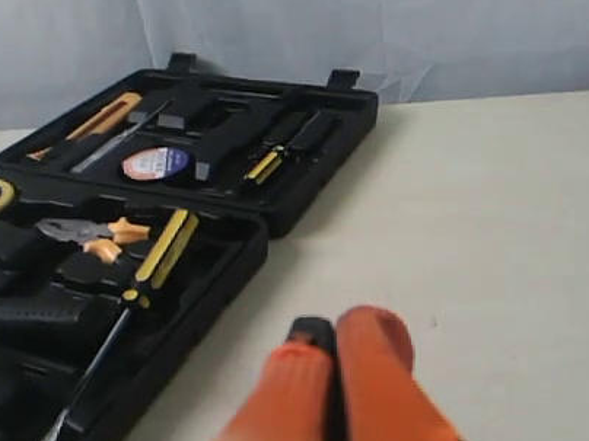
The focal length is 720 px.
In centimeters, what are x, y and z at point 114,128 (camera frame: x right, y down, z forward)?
(-16.2, -8.3, 65.8)

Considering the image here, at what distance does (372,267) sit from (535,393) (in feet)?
0.453

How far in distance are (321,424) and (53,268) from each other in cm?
43.4

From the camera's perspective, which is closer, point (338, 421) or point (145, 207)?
point (338, 421)

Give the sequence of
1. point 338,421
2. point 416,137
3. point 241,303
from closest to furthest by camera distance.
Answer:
point 338,421, point 241,303, point 416,137

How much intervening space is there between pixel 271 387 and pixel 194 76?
66.8cm

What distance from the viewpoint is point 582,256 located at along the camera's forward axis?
0.454 metres

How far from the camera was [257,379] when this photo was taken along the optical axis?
0.401m

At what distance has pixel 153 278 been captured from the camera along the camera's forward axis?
441 mm

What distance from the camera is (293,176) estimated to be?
555mm

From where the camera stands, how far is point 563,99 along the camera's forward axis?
2.121 ft

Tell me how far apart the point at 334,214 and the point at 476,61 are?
0.286 m

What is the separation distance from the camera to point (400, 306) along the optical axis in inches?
17.17

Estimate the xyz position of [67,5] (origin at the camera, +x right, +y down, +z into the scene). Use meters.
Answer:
(-0.226, -0.216, 0.725)

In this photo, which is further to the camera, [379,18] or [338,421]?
[379,18]

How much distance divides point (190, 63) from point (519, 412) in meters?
0.512

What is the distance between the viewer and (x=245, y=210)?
19.81 inches

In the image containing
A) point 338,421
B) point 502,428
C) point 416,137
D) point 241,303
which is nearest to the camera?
point 338,421

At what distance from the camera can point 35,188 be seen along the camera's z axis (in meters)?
0.561

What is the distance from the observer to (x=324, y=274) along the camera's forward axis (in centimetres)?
47.0

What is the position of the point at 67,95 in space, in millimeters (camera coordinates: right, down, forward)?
(-243, -135, 786)

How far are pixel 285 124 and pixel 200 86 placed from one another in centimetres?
13.0
